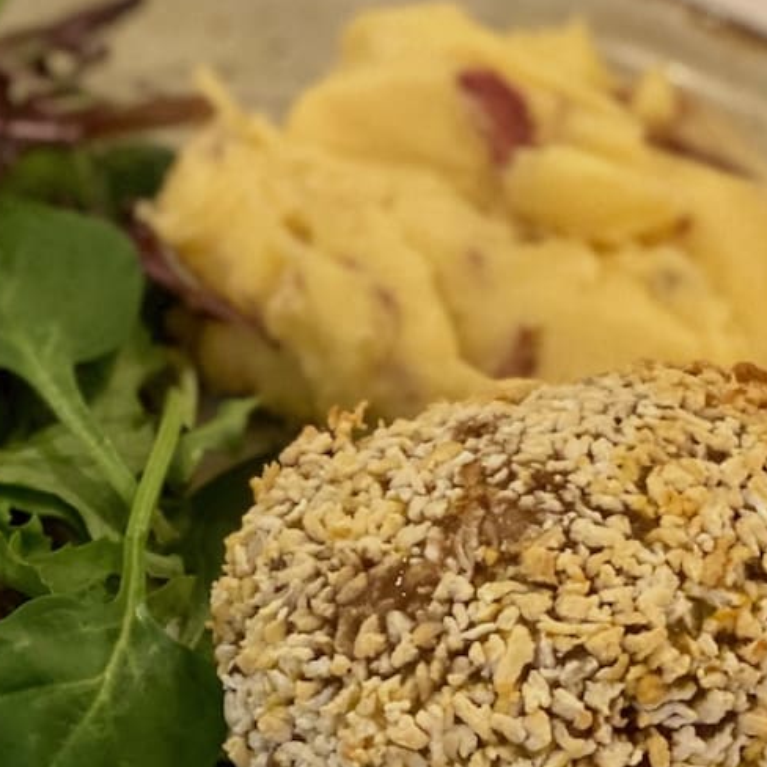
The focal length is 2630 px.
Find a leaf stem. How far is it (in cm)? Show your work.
Pixel: (148, 502)
Opposite edges: (124, 607), (176, 389)
Size in the image = √((176 - 124)² + (607 - 389)²) = 224 px
Real size ≈ 2.9 cm
Distance from the camera = focal length × real size / size in the image = 2630 × 2.9 / 224 = 34.0 cm
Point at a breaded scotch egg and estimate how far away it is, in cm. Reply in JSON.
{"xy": [547, 648], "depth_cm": 28.8}
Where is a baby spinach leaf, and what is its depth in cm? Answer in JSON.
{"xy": [54, 755], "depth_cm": 31.0}
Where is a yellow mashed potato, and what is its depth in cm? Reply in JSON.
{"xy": [478, 225], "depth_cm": 38.2}
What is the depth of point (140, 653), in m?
0.317
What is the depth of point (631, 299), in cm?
37.0
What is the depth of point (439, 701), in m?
0.290
